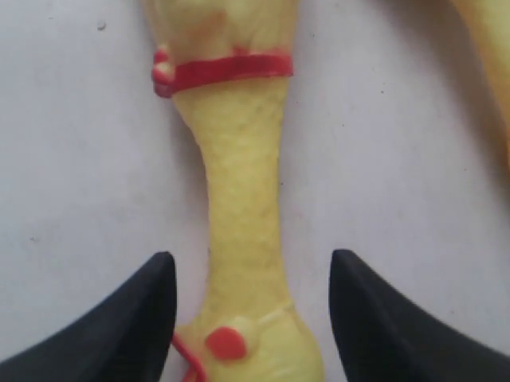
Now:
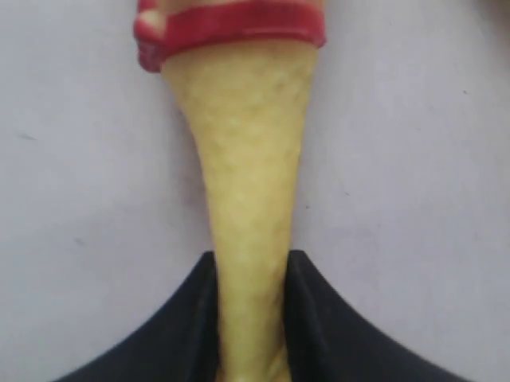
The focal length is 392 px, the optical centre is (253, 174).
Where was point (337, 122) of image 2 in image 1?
hidden
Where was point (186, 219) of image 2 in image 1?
[139, 212]
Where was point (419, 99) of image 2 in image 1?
[345, 97]
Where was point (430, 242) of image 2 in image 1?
[363, 223]
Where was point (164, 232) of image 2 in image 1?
[119, 226]
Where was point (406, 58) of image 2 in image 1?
[330, 62]
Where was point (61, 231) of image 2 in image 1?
[23, 229]
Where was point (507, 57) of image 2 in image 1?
[421, 57]
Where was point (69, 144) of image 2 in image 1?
[27, 150]
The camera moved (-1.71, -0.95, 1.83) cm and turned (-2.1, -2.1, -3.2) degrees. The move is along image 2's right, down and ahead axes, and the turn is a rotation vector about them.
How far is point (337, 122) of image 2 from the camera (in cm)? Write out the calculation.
Same point in image 1: hidden, so can't triangulate
Depth by eye ~ 16.0 cm
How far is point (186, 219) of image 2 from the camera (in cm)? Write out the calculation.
Same point in image 1: (139, 212)
Lens distortion: small
Without the rotation = (139, 212) rotated by (2.1, 2.1, 3.2) degrees = (153, 191)
Shift in x = 153 - 186 = -33 px
Pixels from centre = 153 - 253 = -100 px
Depth = (focal length * move right - pixels from centre * move ahead) / shift = (392 * (-1.71) - (-100) * 1.83) / (-33) = (-670.32 - (-183)) / (-33) = -487.32 / (-33) = 14.8 cm
